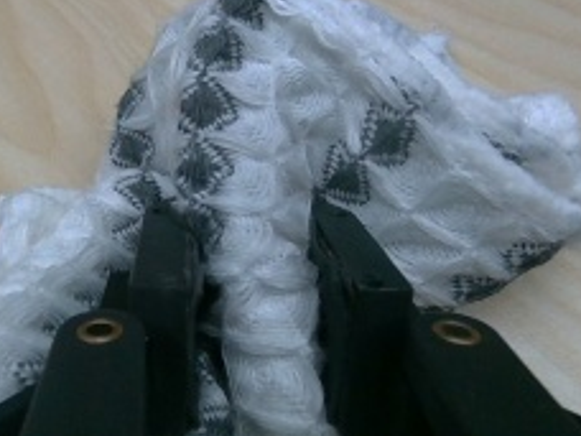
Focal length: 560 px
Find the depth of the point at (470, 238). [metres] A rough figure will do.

about 0.09 m

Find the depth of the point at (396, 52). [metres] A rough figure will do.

about 0.08 m

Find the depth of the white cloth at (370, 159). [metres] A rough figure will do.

about 0.09 m

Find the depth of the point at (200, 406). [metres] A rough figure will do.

about 0.08 m

